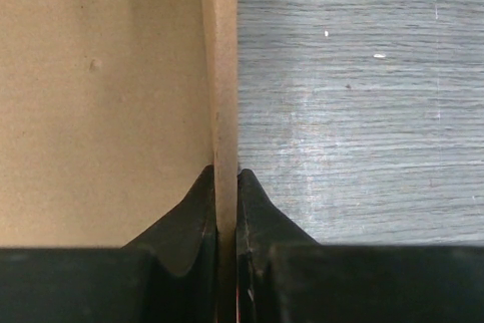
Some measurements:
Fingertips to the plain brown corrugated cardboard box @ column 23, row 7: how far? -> 3.4 inches.
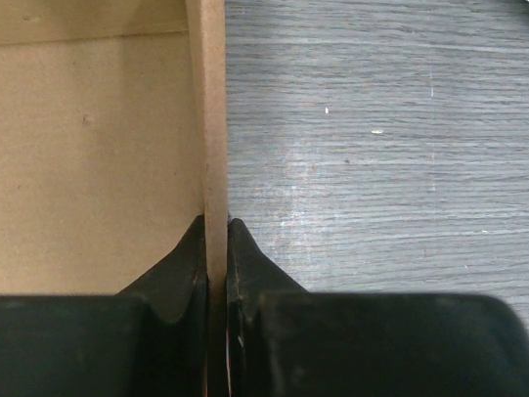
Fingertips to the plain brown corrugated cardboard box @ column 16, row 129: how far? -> 2.9 inches.
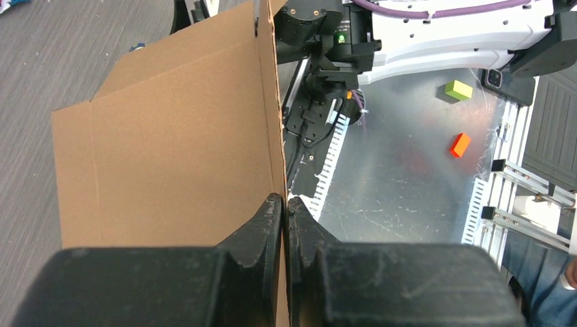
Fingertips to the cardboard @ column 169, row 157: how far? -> 3.9 inches.
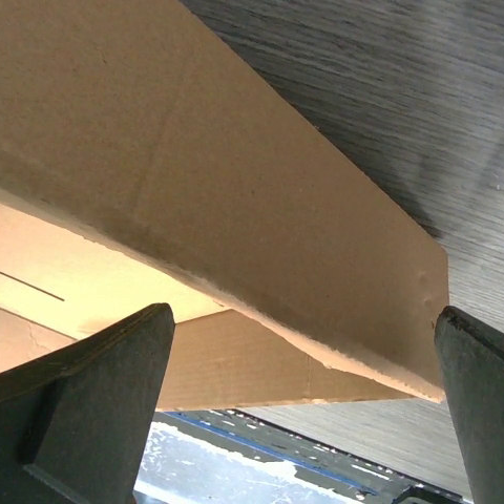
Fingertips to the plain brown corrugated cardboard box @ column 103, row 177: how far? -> 3.1 inches.
